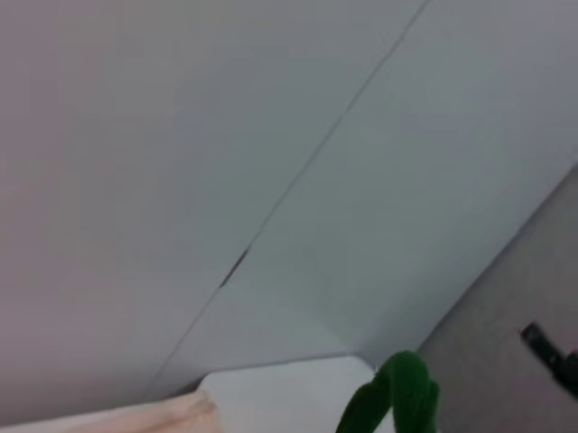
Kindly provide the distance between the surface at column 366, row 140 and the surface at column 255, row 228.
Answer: about 13.4 cm
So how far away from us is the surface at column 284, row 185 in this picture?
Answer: about 48.2 cm
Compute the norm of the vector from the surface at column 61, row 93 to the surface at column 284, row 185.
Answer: about 21.4 cm
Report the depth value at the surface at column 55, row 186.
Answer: about 34.7 cm
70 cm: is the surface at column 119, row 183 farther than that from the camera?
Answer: nope
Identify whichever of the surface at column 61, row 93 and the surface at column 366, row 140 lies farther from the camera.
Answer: the surface at column 366, row 140
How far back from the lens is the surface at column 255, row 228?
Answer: about 49.4 cm
